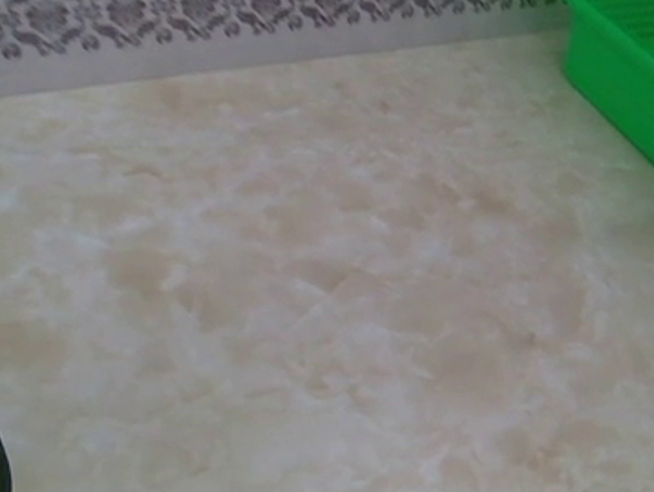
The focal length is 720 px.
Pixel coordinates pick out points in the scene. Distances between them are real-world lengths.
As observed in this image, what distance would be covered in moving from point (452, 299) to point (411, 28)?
1.051ft

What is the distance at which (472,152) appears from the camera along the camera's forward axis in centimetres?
62.3

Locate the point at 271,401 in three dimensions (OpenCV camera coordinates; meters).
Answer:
(-0.033, 0.091, 0.436)

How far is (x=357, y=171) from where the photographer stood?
0.585 m

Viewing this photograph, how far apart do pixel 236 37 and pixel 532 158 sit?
28.4 cm

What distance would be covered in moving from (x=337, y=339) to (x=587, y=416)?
0.548 feet

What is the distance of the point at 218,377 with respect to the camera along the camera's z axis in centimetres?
44.2

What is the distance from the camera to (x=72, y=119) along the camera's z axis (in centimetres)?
57.8

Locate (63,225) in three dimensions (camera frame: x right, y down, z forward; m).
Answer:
(-0.183, -0.015, 0.505)

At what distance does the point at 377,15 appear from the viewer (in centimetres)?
67.5

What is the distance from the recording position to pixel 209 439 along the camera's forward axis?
1.360 ft

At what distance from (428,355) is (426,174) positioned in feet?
0.588

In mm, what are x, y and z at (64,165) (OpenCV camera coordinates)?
(-197, -61, 544)

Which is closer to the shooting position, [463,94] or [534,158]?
[534,158]

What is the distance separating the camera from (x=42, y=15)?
547 mm

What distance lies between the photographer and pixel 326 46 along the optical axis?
2.220ft

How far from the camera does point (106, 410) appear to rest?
419mm

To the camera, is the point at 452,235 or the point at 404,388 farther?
the point at 452,235

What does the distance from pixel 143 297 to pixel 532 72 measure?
46.5 cm

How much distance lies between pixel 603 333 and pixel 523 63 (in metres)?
0.339

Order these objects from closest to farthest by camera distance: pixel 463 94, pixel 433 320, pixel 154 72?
pixel 433 320, pixel 154 72, pixel 463 94

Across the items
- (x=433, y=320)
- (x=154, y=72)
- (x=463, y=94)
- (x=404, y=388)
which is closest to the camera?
(x=404, y=388)

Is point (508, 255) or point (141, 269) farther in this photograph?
point (508, 255)
